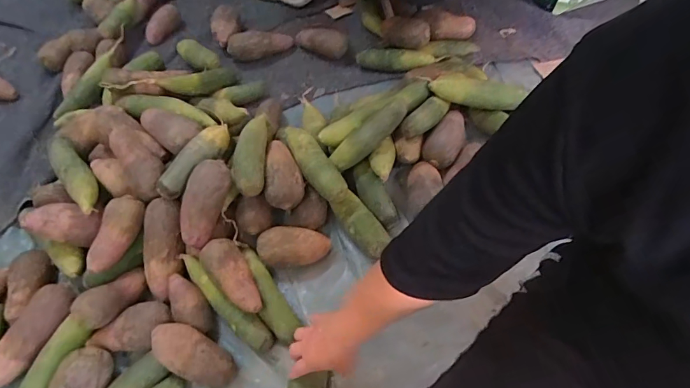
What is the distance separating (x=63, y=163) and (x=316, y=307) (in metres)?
0.56

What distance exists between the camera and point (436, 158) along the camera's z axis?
877 millimetres

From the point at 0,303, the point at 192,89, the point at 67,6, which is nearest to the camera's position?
the point at 0,303

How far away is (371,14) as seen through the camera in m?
1.17

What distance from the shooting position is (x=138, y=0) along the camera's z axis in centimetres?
125.1

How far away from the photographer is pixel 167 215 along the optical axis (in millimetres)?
763

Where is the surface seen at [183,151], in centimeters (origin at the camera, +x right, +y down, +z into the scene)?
(-29.9, -7.9, 76.1)

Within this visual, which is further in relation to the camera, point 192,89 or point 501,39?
point 501,39

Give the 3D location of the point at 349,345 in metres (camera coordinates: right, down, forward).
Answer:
(0.006, 0.194, 0.528)

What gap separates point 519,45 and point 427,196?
64.7 cm

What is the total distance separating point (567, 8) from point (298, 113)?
906 millimetres

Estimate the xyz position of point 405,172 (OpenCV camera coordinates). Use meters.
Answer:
(0.135, -0.047, 0.913)

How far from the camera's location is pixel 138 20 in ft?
4.16

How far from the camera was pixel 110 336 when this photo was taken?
677 millimetres

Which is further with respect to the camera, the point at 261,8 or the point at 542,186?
the point at 261,8

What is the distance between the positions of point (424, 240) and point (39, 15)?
1.44 meters

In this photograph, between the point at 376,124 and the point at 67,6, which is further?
the point at 67,6

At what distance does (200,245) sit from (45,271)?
0.29m

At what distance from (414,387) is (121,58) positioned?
111.9 cm

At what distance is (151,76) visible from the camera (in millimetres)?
940

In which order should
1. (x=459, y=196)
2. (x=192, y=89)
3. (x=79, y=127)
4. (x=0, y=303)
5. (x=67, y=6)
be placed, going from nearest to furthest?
1. (x=459, y=196)
2. (x=0, y=303)
3. (x=79, y=127)
4. (x=192, y=89)
5. (x=67, y=6)

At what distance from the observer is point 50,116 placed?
100.8 centimetres

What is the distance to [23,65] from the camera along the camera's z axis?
3.615 feet
